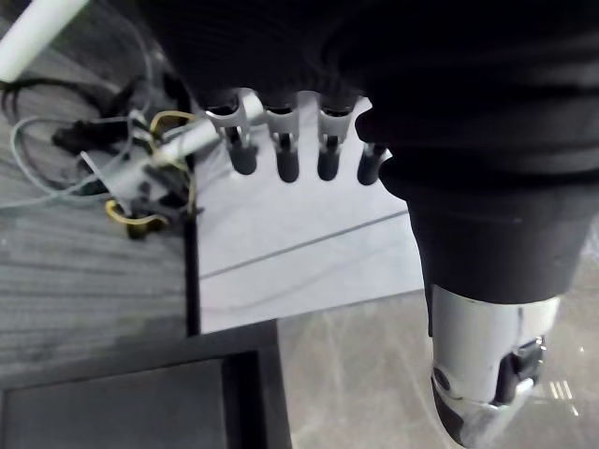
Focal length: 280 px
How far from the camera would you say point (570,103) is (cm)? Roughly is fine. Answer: About 4 centimeters.
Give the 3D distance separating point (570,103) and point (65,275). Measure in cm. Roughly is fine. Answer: Around 83 centimeters.
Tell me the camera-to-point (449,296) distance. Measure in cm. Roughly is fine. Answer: Depth: 6 centimeters.
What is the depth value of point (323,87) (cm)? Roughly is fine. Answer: Looks like 7 centimeters.
